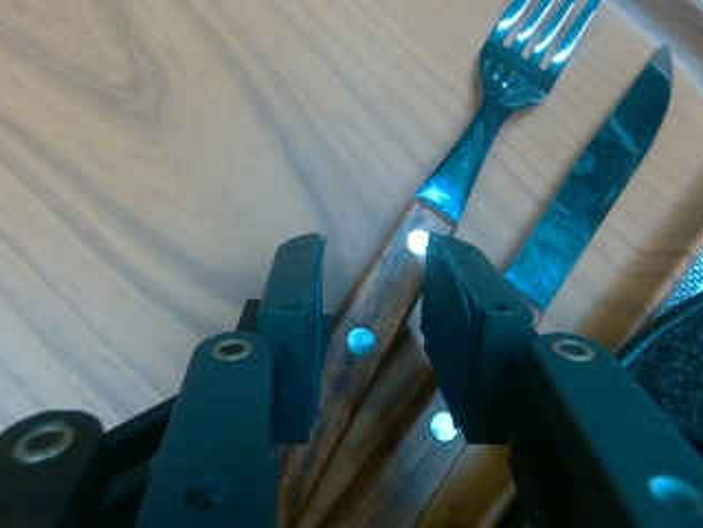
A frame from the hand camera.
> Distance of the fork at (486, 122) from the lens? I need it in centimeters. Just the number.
13.4
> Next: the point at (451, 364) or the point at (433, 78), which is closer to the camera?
point at (451, 364)
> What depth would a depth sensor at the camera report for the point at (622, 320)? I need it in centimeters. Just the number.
11.6
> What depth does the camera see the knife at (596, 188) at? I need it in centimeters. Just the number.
13.2
